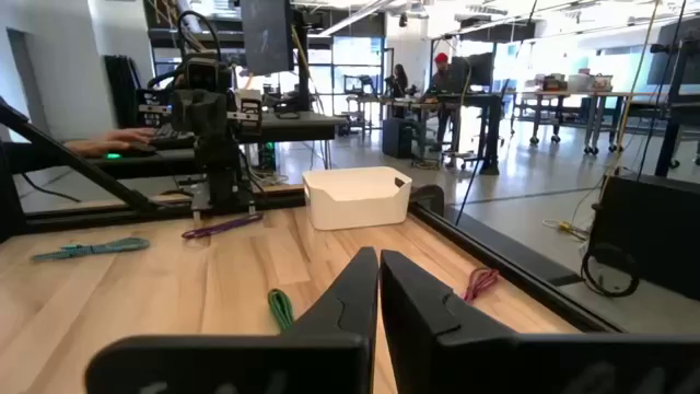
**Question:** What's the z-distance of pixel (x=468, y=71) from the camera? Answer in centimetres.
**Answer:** Close to 412.8 centimetres.

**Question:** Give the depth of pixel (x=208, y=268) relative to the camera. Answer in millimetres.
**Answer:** The depth is 511 millimetres.

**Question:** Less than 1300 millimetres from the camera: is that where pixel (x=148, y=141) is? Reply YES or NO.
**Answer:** YES

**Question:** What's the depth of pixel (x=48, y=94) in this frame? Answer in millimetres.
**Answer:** Estimated at 4712 millimetres.

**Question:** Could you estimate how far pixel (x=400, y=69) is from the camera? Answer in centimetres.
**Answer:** Its depth is about 513.4 centimetres.

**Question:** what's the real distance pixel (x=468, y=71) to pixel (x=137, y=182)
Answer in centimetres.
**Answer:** It's about 401.3 centimetres.

